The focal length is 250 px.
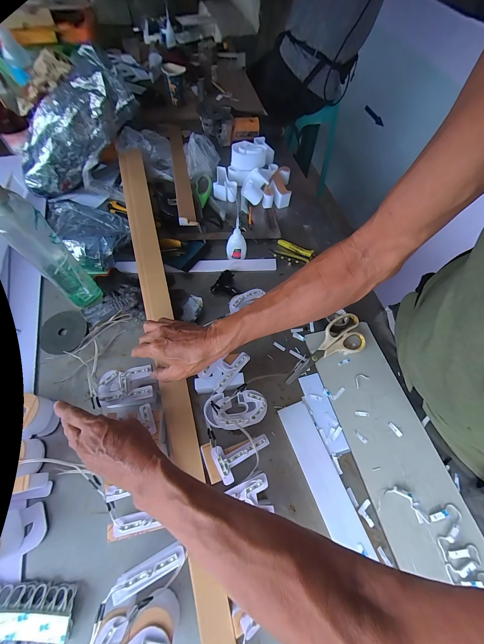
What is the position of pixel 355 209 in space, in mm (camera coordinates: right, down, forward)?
(843, -834, 1864)

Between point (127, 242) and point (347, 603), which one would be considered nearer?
point (347, 603)

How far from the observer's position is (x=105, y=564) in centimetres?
34.4

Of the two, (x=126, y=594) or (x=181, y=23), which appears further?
(x=181, y=23)

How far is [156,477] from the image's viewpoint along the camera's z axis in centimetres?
27.7

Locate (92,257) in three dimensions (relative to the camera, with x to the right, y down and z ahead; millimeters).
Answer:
(-312, -134, 526)

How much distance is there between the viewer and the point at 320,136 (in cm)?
129.5

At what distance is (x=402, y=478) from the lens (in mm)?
399

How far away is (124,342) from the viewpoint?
493 millimetres

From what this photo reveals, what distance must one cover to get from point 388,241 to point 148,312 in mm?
407

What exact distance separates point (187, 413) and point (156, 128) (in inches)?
35.54

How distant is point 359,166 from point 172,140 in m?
1.387

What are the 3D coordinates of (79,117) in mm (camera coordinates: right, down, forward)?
(-350, -442, 544)

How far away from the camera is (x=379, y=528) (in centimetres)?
37.1

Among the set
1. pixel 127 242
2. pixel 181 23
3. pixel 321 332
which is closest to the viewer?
pixel 321 332

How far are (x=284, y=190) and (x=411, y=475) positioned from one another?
737 millimetres

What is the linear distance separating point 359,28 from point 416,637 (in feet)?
4.658

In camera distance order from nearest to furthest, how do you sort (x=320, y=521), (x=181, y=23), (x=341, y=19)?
(x=320, y=521)
(x=341, y=19)
(x=181, y=23)

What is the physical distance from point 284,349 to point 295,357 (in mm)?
27

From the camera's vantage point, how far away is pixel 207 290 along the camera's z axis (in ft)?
1.813

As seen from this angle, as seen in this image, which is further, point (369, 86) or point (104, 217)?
point (369, 86)

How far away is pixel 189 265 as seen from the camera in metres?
0.567

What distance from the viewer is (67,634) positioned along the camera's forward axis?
302 millimetres
